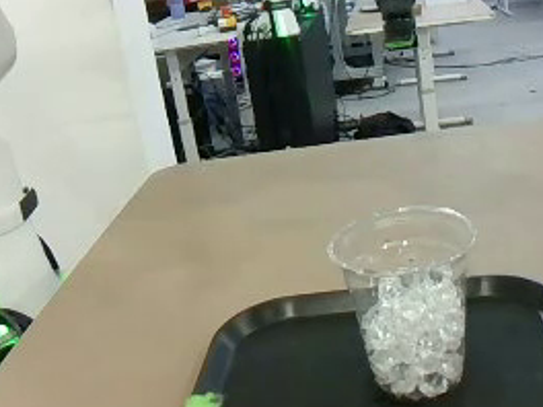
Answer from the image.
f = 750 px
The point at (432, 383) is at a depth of 44 cm.
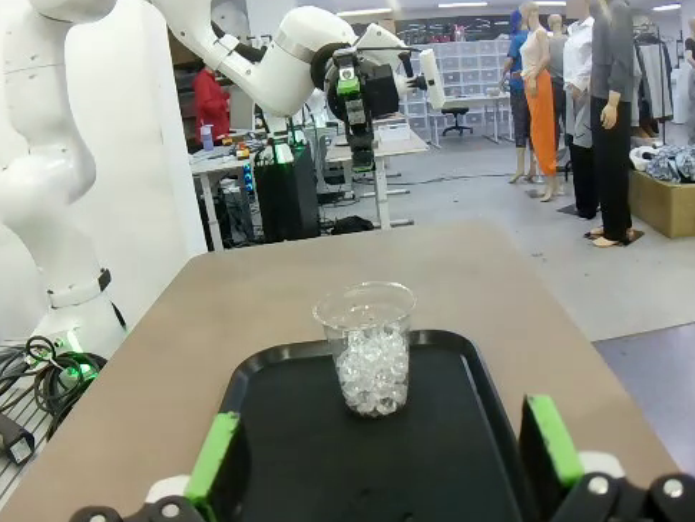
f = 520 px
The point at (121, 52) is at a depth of 163 cm.
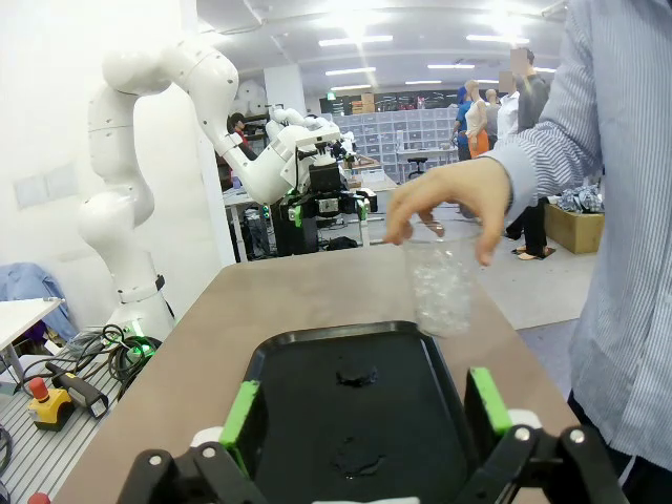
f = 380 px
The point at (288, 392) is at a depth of 45 cm.
